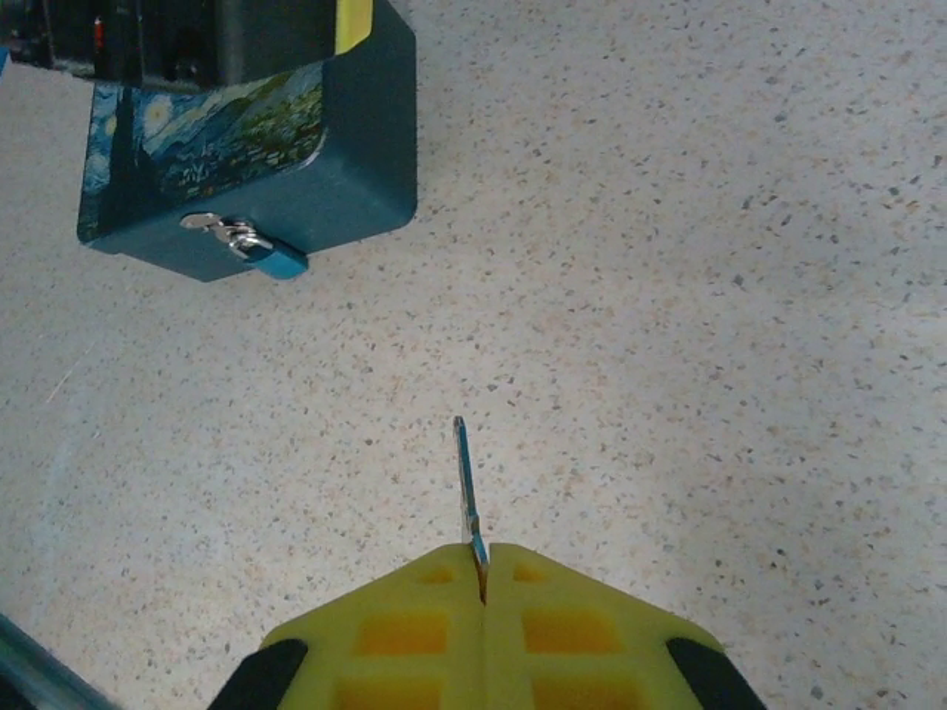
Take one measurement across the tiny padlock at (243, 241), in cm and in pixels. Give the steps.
Real size ≈ 6.6 cm
Edge pixels: (194, 214), (301, 273)
Apparent size = sqrt((301 - 194)^2 + (273 - 214)^2) = 122 px
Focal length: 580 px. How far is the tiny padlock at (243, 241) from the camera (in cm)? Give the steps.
Distance from the camera = focal length * real size / apparent size = 580 * 6.6 / 122 = 31.4 cm
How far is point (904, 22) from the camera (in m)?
0.213
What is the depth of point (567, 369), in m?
0.248
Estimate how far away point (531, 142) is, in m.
0.278
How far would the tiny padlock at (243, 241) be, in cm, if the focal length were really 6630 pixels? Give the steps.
Distance from the camera = focal length * real size / apparent size = 6630 * 6.6 / 122 = 358.7 cm
